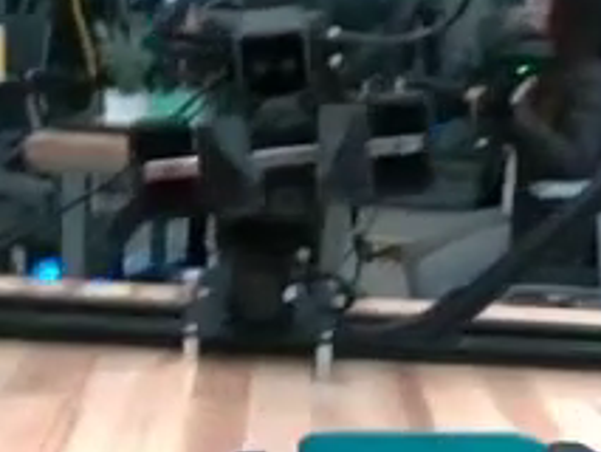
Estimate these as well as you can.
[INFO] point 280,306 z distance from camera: 76 cm
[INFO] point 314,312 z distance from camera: 76 cm
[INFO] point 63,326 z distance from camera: 76 cm
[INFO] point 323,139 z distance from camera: 55 cm
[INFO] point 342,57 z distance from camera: 61 cm
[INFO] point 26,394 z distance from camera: 64 cm
